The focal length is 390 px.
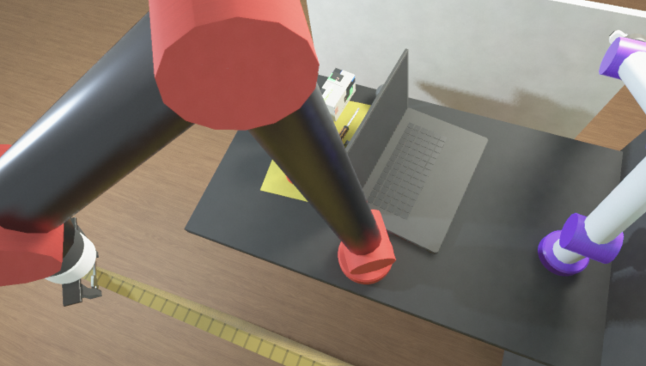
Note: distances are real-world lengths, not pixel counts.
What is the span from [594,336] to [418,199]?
1.551 ft

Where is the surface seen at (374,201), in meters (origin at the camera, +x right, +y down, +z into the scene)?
(0.133, 0.047, 0.991)

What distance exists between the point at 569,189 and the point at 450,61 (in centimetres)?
60.0

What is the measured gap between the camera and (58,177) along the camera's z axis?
1.021 feet

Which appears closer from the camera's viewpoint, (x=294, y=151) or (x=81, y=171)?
(x=81, y=171)

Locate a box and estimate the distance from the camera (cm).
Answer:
(338, 91), 107.4 cm

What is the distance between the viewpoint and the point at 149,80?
259 millimetres

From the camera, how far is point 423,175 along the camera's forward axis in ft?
3.30

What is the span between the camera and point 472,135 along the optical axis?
1.04m

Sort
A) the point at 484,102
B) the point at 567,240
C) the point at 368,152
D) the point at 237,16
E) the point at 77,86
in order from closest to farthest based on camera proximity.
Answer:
the point at 237,16
the point at 77,86
the point at 567,240
the point at 368,152
the point at 484,102

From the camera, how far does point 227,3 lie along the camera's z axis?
20.8cm

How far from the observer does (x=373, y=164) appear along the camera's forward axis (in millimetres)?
1008

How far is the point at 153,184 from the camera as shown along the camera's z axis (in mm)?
1859

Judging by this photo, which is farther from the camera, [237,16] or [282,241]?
[282,241]

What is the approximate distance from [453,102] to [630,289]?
91.6 centimetres

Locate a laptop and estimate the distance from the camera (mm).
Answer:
(412, 163), 1026 mm

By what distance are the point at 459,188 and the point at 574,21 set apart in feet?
1.86

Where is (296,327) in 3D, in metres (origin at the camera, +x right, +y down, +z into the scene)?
(-0.100, 0.562, 1.524)

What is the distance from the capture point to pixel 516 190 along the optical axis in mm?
978
